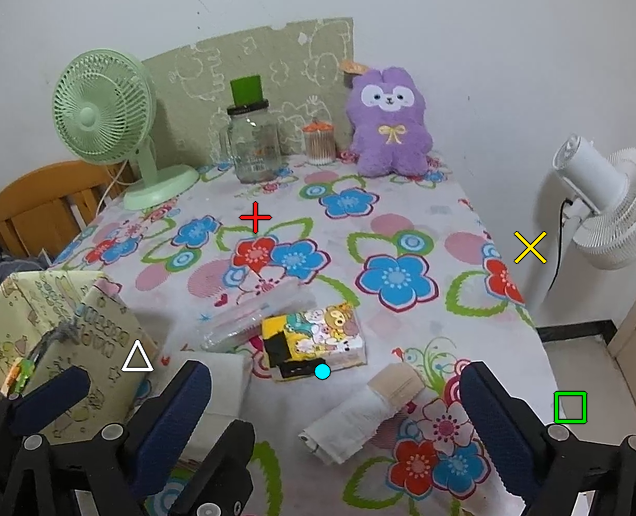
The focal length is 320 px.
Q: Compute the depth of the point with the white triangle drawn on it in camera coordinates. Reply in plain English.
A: The distance from the camera to the point with the white triangle drawn on it is 233 millimetres.
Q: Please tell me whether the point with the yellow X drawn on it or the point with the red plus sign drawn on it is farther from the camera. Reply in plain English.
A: Between the point with the yellow X drawn on it and the point with the red plus sign drawn on it, the one lying at greater depth is the point with the yellow X drawn on it.
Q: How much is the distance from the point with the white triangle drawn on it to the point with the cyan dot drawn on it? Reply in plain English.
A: A straight line from the point with the white triangle drawn on it to the point with the cyan dot drawn on it would be 159 millimetres long.
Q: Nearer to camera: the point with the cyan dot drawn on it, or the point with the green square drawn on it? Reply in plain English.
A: Of the point with the cyan dot drawn on it and the point with the green square drawn on it, the one in front from the camera's view is the point with the cyan dot drawn on it.
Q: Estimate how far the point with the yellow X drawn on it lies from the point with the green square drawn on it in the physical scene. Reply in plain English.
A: The direct distance between the point with the green square drawn on it and the point with the yellow X drawn on it works out to 619 millimetres.
